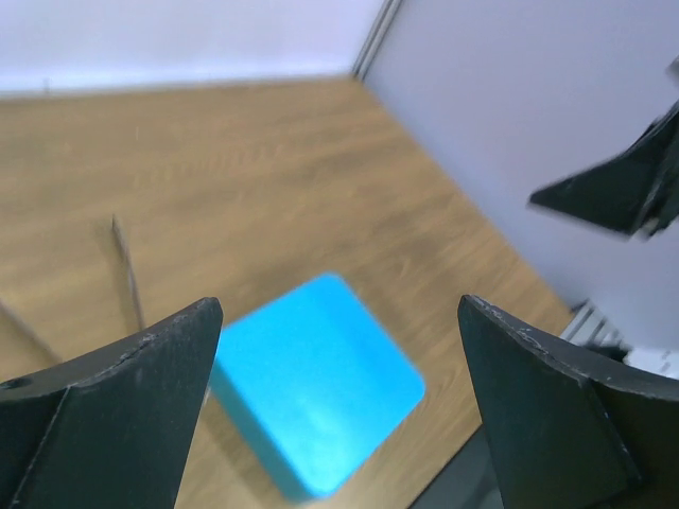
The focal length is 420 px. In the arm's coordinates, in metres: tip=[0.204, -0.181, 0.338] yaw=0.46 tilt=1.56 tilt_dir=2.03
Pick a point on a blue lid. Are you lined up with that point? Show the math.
Blue lid: pixel (316, 375)
Going straight down, the gripper lands at: (206, 481)
Error right in the image ≈ 0.083 m
Error up in the image ≈ 0.091 m
Image right, in the arm's axes = (cos(yaw), sin(yaw)) = (cos(0.46), sin(0.46)) = (0.896, 0.444)
Image up, in the arm's axes = (-sin(yaw), cos(yaw)) = (-0.444, 0.896)
Move = error right × image right + error up × image up = 0.083 × (0.896, 0.444) + 0.091 × (-0.444, 0.896) = (0.034, 0.118) m
Goal = tip + move = (0.204, -0.181) + (0.034, 0.118) = (0.238, -0.063) m
Length of the move = √(0.034² + 0.118²) = 0.123 m
Lined up (within 0.02 m)? 0.123 ≥ 0.02, so no
